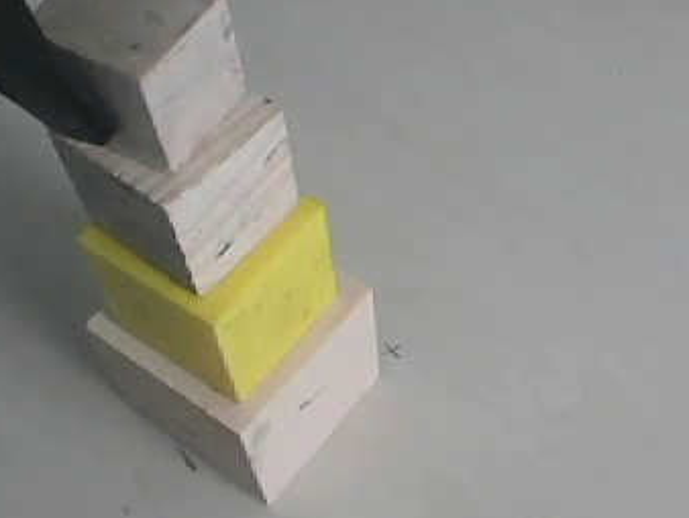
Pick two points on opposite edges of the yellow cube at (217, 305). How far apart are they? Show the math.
True size: about 8.3 cm
Edges: (115, 319), (335, 290)
Size in pixels = sqrt((335 - 115)^2 + (319 - 290)^2) = 222 px
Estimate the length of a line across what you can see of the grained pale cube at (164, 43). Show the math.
True size: about 4.3 cm
Edges: (94, 85), (228, 7)
Size in pixels = sqrt((228 - 94)^2 + (85 - 7)^2) = 155 px
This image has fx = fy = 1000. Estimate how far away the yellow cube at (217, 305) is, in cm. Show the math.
Distance from the camera = focal length * true size / size in pixels = 1000 * 8.3 / 222 = 37.4 cm
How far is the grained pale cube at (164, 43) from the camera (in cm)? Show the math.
Distance from the camera = focal length * true size / size in pixels = 1000 * 4.3 / 155 = 27.7 cm
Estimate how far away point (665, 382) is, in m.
0.491
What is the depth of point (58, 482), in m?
0.450
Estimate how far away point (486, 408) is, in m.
0.479
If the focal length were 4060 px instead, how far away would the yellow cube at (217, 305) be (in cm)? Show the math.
Distance from the camera = focal length * true size / size in pixels = 4060 * 8.3 / 222 = 151.8 cm
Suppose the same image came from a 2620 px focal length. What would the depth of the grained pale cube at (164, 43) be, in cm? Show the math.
Distance from the camera = focal length * true size / size in pixels = 2620 * 4.3 / 155 = 72.7 cm
